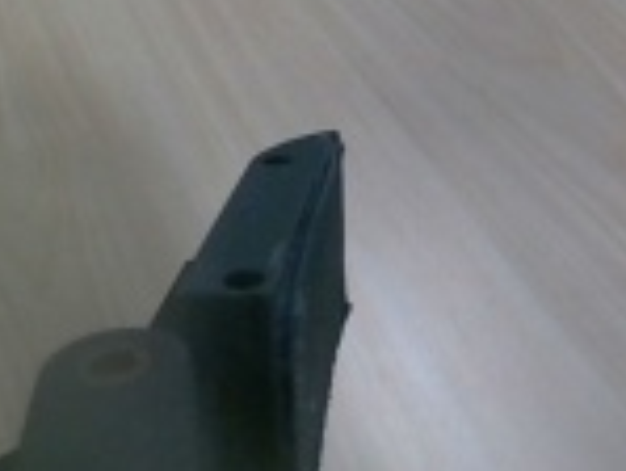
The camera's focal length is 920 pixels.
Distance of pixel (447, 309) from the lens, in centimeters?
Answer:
25.7 centimeters
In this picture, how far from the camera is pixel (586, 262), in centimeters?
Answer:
26.0 centimeters
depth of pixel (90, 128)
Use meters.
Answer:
0.319 meters
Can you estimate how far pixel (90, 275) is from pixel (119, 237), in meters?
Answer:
0.015 meters
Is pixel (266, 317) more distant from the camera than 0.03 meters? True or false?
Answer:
true
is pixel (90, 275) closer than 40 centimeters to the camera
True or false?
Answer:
true
